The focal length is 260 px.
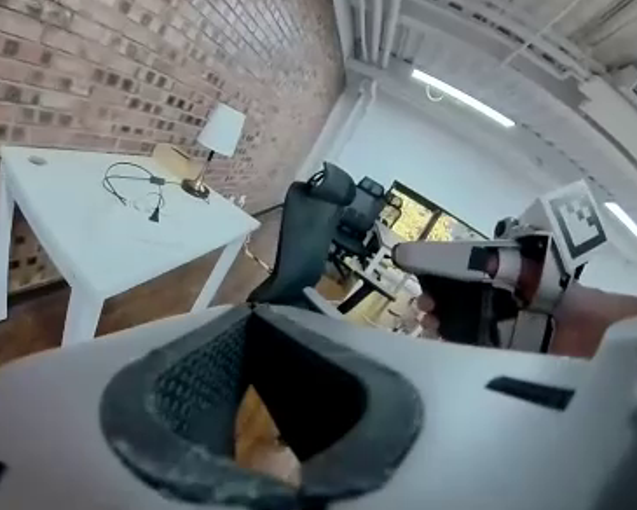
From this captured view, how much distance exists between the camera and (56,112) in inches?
18.06

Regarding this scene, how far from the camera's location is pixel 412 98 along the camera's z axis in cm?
304.3

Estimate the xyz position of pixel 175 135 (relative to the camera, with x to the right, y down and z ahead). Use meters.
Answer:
(-0.681, -0.561, 1.052)

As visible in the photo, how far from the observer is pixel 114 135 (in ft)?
2.373

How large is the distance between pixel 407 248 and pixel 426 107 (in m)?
3.613

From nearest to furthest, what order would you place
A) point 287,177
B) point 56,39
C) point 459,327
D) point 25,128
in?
point 459,327 → point 56,39 → point 25,128 → point 287,177

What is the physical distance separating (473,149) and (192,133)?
13.306ft

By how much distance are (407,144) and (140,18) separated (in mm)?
3896

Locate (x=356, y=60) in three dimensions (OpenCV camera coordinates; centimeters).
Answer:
(64.6, -248.9, 293.3)

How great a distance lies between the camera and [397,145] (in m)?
3.784

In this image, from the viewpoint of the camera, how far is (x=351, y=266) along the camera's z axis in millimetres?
3641

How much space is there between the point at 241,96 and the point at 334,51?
171.7 cm

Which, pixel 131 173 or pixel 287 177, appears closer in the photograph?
pixel 131 173

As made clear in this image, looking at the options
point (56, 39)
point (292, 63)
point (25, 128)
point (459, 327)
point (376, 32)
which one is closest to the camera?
point (459, 327)

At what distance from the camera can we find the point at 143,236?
1.830 ft

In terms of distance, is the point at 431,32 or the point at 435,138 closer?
the point at 431,32

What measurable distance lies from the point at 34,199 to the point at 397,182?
13.622 feet

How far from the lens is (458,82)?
302.3cm

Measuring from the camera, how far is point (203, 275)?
71.13 inches

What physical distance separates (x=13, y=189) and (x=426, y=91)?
393.7cm

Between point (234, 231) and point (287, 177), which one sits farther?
point (287, 177)

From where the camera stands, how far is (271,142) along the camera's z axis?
2.276m

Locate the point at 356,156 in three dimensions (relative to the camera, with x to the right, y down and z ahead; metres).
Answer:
(0.627, -1.453, 3.877)
